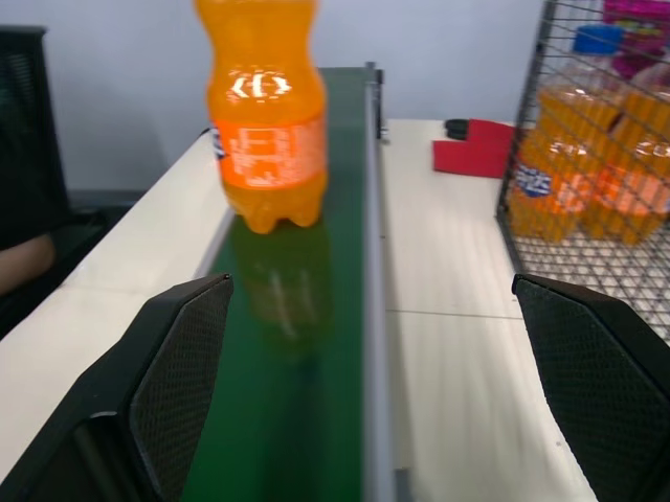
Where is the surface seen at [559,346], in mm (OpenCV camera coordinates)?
(45, 19, 82)

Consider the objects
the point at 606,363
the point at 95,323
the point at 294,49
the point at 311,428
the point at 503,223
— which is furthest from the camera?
the point at 503,223

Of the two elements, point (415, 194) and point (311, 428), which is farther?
point (415, 194)

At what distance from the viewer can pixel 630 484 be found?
63mm

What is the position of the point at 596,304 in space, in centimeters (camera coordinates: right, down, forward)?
(4.7, 1.0, 7.3)

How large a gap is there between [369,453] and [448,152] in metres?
0.431

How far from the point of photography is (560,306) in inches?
3.23

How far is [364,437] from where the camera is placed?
141mm

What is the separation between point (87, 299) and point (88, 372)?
299 mm

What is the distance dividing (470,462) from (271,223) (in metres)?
0.165

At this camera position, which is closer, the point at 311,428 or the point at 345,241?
the point at 311,428

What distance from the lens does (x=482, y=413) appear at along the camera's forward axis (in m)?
0.228

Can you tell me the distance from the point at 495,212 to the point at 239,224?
0.251 meters

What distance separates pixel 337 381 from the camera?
6.29 inches

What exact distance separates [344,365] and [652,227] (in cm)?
30.4

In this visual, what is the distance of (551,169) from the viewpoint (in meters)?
0.311

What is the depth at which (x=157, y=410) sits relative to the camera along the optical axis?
0.061 m

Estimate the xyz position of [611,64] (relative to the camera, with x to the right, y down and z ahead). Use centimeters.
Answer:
(19.1, -12.9, 28.2)

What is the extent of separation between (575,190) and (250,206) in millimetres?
245

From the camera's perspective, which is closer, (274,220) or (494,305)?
(274,220)

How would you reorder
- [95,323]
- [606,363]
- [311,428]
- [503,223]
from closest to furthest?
[606,363] < [311,428] < [95,323] < [503,223]

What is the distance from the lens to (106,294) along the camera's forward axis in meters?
0.320

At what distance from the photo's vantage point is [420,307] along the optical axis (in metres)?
0.297
